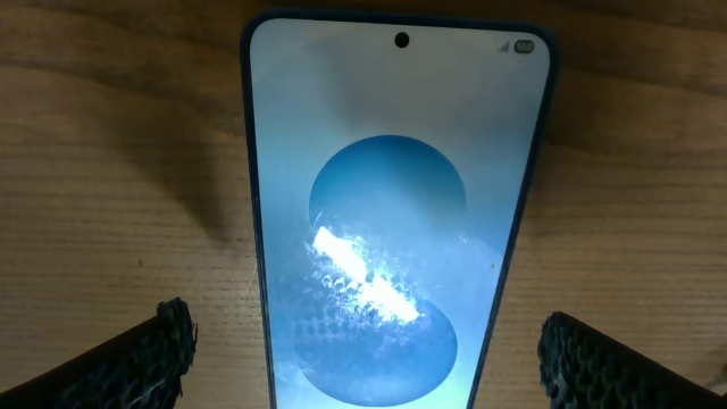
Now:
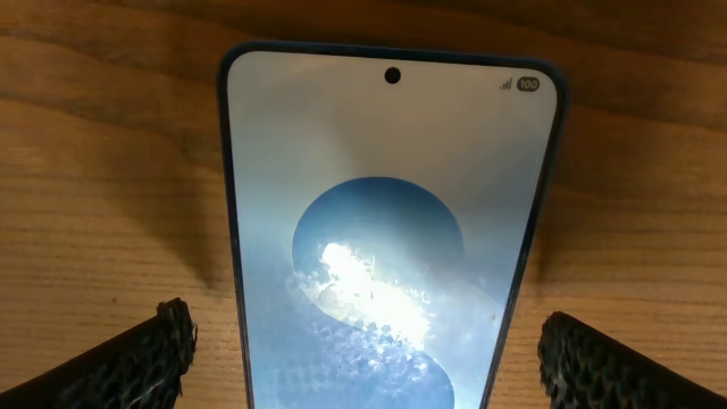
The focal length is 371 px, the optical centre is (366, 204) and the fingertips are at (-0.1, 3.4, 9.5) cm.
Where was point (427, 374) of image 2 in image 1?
[433, 322]
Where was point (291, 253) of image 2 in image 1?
[308, 211]
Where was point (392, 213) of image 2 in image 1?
[401, 169]
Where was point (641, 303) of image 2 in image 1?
[626, 254]
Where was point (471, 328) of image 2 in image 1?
[473, 277]
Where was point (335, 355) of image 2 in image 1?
[348, 306]
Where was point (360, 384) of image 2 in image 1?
[371, 334]
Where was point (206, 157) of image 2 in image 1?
[228, 121]
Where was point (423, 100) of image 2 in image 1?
[429, 63]
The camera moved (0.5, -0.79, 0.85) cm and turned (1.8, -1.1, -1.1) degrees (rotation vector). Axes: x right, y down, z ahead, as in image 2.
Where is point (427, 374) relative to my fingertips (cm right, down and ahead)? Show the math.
In image 1: (433, 322)
Lens distortion: small
Corrected for the turn = (433, 322) rotated by (-1.8, 1.1, 1.1) degrees = (439, 337)
Shift in y = 337 - 374 = -37 px
Pixels from centre = 337 - 204 = 133 px
Depth = (focal length * move down - pixels from centre * move ahead) / shift = (371 * (-0.79) - 133 * 0.85) / (-37) = (-293.09 - 113.05) / (-37) = -406.14 / (-37) = 11.0 cm
Right of the camera = (x - centre x) * depth / focal length = (427 - 366) * 11.0 / 371 = 1.8 cm
Down from the camera = (y - centre y) * depth / focal length = (374 - 204) * 11.0 / 371 = 5.0 cm
From the fingertips = (right, down, depth) - fingertips = (1.8, 5.0, 11.0) - (-0.1, 3.4, 9.5) = (1.9, 1.6, 1.5) cm
Would the fingertips close on that exact spot? no
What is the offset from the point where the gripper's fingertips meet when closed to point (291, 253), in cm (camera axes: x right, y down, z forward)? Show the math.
In image 1: (308, 211)
Lens distortion: small
Corrected for the turn = (308, 211) rotated by (-1.8, 1.1, 1.1) degrees = (315, 222)
Shift in y = 222 - 253 = -31 px
Pixels from centre = 222 - 204 = 18 px
Depth = (focal length * move down - pixels from centre * move ahead) / shift = (371 * (-0.79) - 18 * 0.85) / (-31) = (-293.09 - 15.3) / (-31) = -308.39 / (-31) = 9.9 cm
Right of the camera = (x - centre x) * depth / focal length = (291 - 366) * 9.9 / 371 = -2.0 cm
Down from the camera = (y - centre y) * depth / focal length = (253 - 204) * 9.9 / 371 = 1.3 cm
From the fingertips = (right, down, depth) - fingertips = (-2.0, 1.3, 9.9) - (-0.1, 3.4, 9.5) = (-1.9, -2.1, 0.4) cm
Would the fingertips close on that exact spot? maybe
